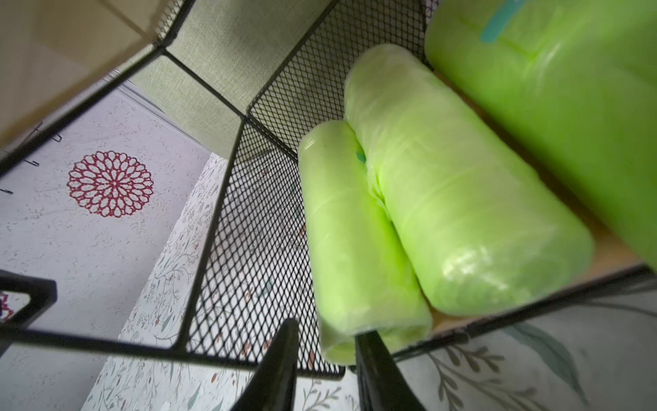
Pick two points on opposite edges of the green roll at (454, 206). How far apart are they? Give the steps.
Real size ≈ 14.1 cm
Edge pixels: (345, 85), (538, 298)
Size in the image = √((538 − 345)² + (298 − 85)²) = 287 px
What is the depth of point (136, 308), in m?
0.52
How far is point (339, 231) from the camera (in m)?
0.10
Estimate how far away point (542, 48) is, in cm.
7.3
